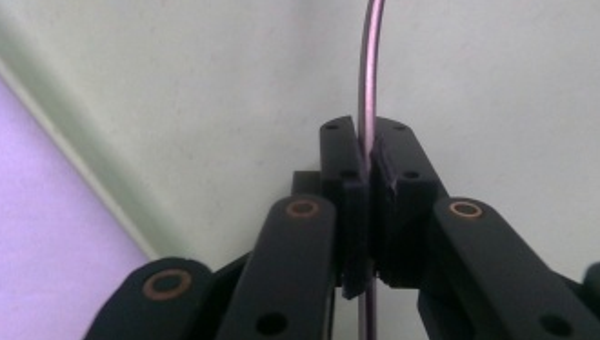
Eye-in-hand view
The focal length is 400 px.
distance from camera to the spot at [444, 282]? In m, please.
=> 0.072
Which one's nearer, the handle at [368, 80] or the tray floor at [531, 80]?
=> handle
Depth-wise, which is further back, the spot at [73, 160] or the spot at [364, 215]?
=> spot at [73, 160]
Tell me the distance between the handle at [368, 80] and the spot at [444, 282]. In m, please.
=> 0.053
